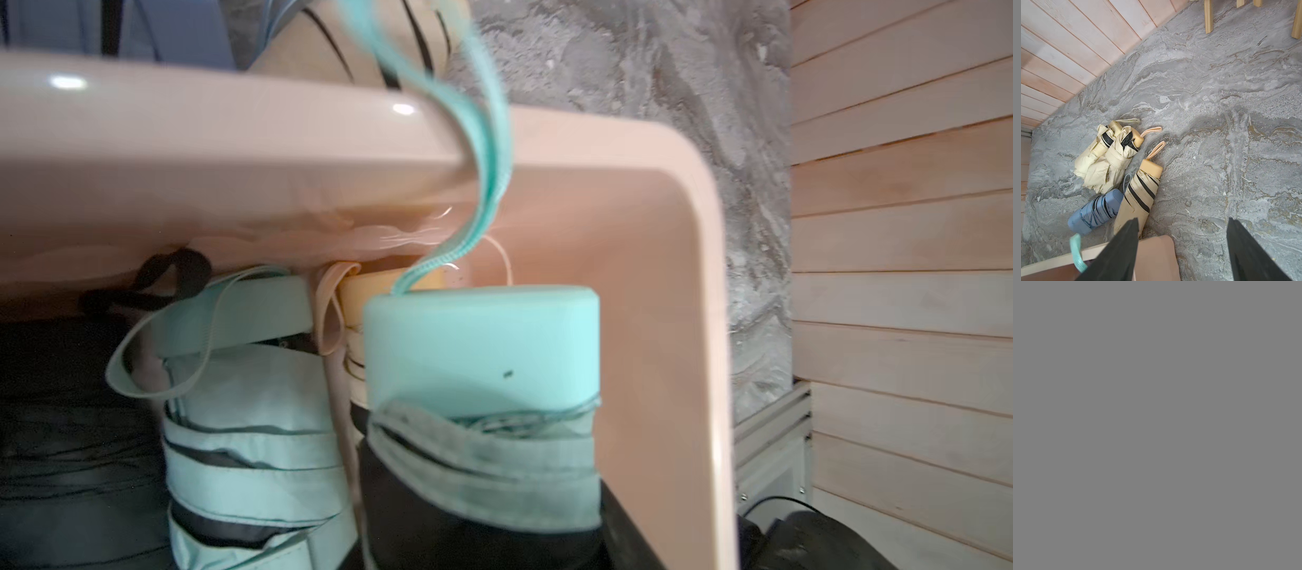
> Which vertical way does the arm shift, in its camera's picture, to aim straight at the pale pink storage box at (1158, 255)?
down
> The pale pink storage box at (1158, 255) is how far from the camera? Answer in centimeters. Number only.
25.4
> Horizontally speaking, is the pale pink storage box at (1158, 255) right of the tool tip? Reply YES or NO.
NO.
